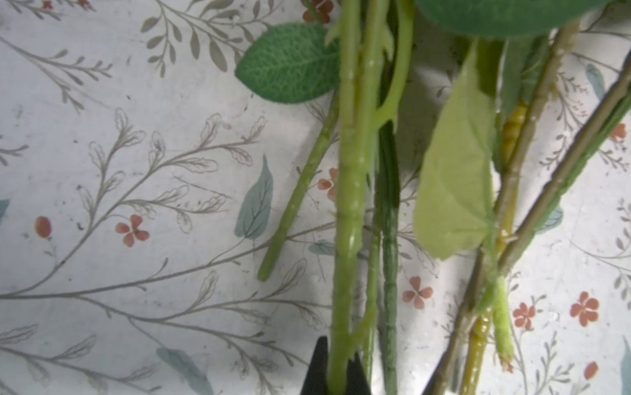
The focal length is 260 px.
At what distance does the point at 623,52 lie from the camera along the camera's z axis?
0.133 metres

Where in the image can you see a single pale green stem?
(346, 212)

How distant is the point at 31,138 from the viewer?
4.41 inches

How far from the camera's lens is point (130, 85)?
0.116 m

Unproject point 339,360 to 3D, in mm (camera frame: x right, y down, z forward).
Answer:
(7, 41, 68)

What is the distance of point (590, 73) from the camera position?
0.429ft

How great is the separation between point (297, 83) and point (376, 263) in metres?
0.081

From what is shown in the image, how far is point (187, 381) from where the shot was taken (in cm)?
10.9

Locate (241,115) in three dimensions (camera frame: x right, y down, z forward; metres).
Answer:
(-0.033, -0.034, 0.118)

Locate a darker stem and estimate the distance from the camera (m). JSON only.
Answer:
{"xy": [390, 253], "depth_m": 0.114}

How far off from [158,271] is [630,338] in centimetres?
23.7

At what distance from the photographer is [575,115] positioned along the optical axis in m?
0.129

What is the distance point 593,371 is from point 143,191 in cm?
23.2

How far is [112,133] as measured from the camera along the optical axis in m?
0.114

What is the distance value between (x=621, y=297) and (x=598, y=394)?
0.159ft

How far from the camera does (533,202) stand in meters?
0.124
